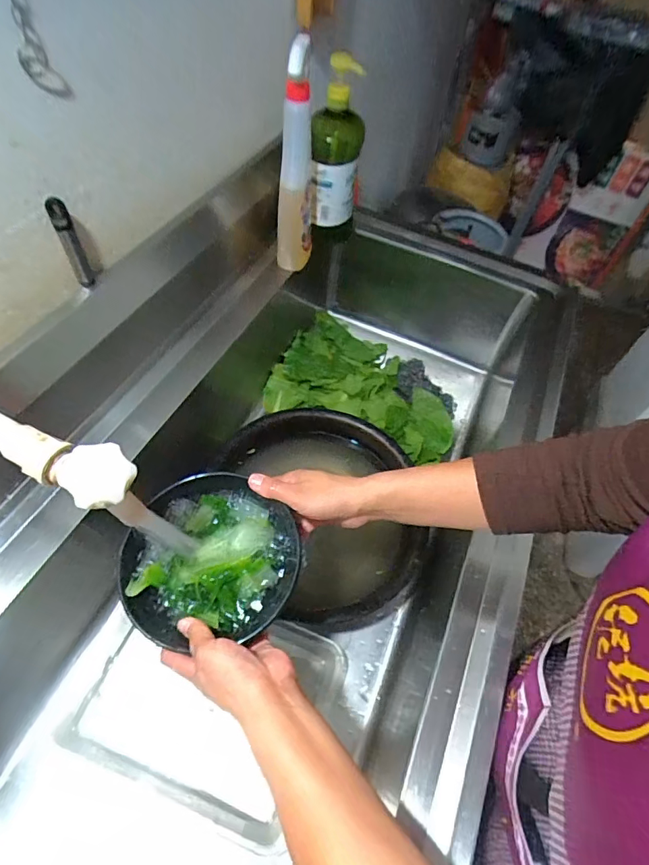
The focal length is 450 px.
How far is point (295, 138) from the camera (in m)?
0.658
